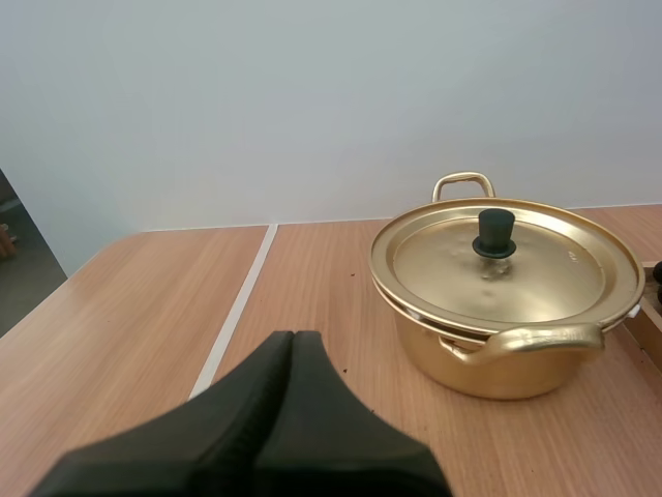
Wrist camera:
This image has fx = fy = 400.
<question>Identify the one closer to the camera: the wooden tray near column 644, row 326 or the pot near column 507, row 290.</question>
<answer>pot</answer>
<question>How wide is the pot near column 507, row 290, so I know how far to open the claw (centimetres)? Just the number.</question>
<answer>16.5</answer>
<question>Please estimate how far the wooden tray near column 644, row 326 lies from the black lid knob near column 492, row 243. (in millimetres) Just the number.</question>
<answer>127</answer>
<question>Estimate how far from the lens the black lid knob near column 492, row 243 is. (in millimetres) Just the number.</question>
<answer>262</answer>
